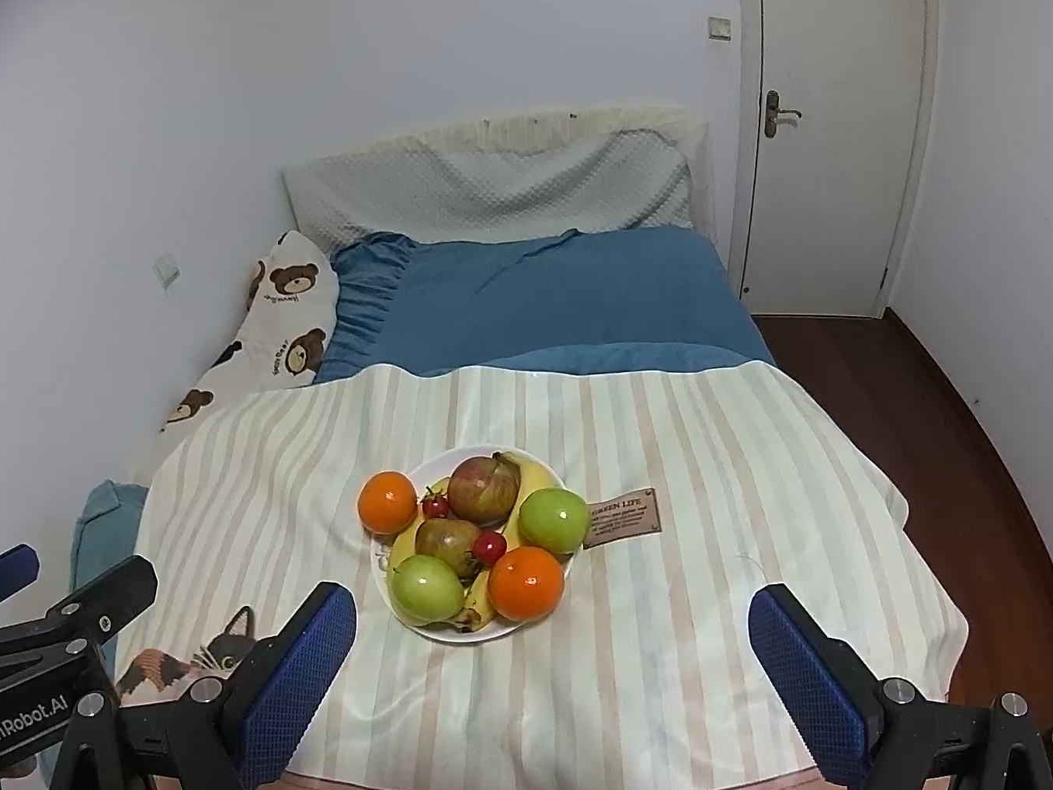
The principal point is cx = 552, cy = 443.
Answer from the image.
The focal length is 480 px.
[request] In the camera's frame, with x right, y down, z forward, what is the (x, y, z) position of the brown label in cm?
[reply] (7.5, 6.1, 43.8)
